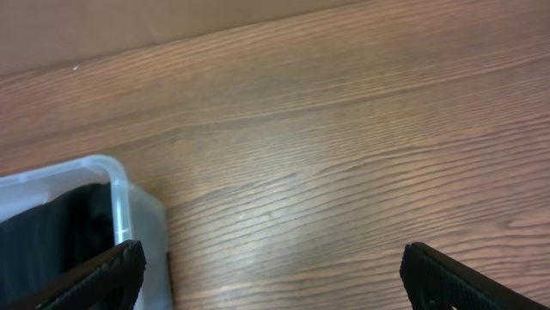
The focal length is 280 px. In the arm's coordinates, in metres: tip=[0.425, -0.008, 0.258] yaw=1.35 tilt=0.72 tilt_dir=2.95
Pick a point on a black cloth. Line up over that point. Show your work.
Black cloth: pixel (56, 235)
Going straight down, the gripper lands at: (278, 242)
Error right in the image ≈ -0.181 m
Error up in the image ≈ 0.006 m
Image right, in the arm's axes = (cos(yaw), sin(yaw)) = (cos(1.35), sin(1.35)) = (0.219, 0.976)
Image up, in the arm's axes = (-sin(yaw), cos(yaw)) = (-0.976, 0.219)
Move = error right · image right + error up · image up = -0.181 · (0.219, 0.976) + 0.006 · (-0.976, 0.219) = (-0.045, -0.175) m
Goal = tip + move = (0.425, -0.008) + (-0.045, -0.175) = (0.380, -0.183) m
Length of the move = √((-0.045)² + (-0.175)²) = 0.181 m
Lined up before the move (within 0.02 m)? 0.181 ≥ 0.02, so no
